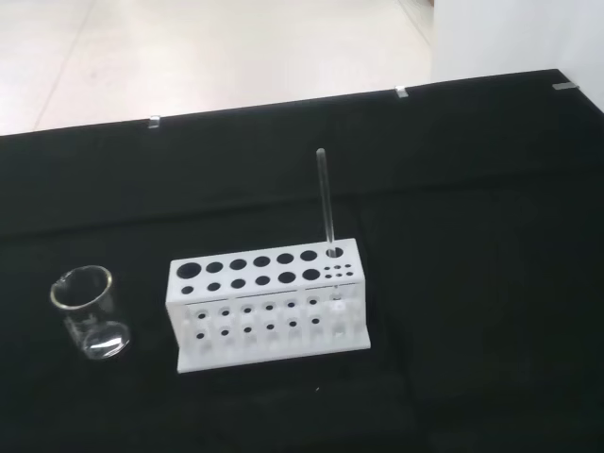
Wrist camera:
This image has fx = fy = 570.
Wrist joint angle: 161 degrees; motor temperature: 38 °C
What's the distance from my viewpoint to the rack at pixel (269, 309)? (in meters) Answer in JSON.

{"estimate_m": 0.686}

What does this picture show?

It shows a white test tube rack holding a thin glass rod, next to an empty clear beaker on a black surface.

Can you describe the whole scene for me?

A white rack with rows of round holes stands on a table covered in black, with a thin clear rod sticking up from one of its holes. An empty glass beaker sits to its left. Beyond the table there is a pale floor, and small pieces of tape are visible along the far edge of the black covering.

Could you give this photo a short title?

Lab glassware on black cloth

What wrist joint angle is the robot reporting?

161 degrees

